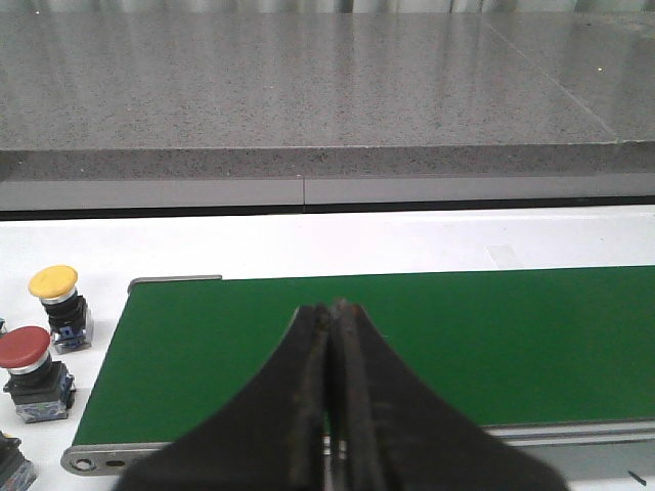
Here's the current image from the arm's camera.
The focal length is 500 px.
the spot at (306, 296) to the spot at (445, 197) dist (inches) = 11.7
the spot at (268, 272)–the spot at (399, 255) distance (inches) = 5.9
proximity winner the spot at (306, 296) vs the spot at (399, 255) = spot at (306, 296)
viewer distance to the spot at (445, 197) (inches) = 25.5
depth order the spot at (482, 207) vs the spot at (254, 348) - farther = spot at (482, 207)
the spot at (143, 402) depth (inches) = 13.3
